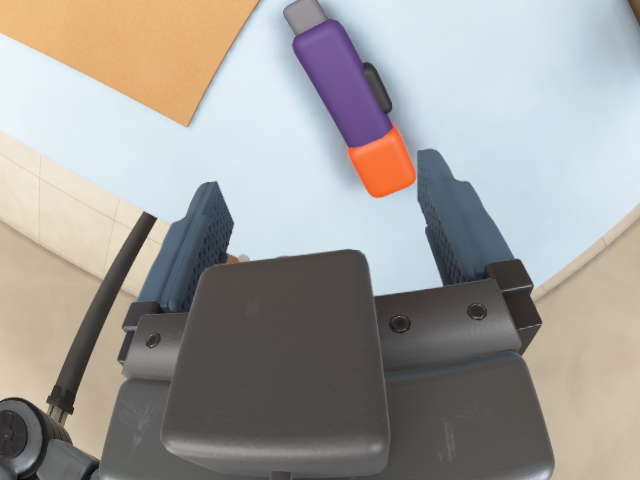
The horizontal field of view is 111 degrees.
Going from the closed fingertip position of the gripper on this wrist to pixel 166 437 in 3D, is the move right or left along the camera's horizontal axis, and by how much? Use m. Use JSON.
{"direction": "left", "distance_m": 0.020}

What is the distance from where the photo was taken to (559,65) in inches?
10.92

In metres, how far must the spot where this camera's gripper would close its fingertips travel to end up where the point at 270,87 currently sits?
0.222

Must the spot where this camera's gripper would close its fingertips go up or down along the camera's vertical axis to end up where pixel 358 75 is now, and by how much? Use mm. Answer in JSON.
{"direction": "up", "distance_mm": 125}

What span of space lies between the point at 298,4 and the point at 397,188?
0.213m

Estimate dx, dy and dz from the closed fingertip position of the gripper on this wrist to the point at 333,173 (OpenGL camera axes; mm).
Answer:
(17, 56, -239)

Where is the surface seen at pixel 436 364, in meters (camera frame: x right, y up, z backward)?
(0.023, -0.025, -0.060)

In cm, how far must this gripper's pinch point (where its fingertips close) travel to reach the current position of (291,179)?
25.3

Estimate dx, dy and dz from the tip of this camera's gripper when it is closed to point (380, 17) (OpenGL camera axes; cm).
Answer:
(6.0, 19.4, -11.3)

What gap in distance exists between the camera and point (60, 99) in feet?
1.012

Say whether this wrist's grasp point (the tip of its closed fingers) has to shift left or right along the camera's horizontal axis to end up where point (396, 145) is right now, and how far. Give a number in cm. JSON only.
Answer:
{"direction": "right", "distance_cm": 7.7}

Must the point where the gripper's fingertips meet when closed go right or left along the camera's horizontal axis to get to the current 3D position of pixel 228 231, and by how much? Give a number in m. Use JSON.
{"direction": "left", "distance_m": 0.045}

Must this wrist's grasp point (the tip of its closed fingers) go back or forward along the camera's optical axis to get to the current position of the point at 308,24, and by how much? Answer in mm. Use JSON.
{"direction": "forward", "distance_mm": 94}

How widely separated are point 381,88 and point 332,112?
0.173 ft

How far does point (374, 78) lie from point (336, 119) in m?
0.055

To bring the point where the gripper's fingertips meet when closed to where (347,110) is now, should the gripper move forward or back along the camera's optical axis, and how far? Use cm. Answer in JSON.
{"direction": "forward", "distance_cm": 13.9}

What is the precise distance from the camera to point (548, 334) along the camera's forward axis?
1.643 metres

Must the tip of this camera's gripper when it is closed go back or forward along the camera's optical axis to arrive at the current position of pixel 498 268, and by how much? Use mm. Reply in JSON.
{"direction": "back", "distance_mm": 73}

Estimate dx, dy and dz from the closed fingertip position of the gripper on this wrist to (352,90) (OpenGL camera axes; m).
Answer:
(0.031, 0.113, -0.125)

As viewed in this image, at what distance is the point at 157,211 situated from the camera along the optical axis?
43.6 cm
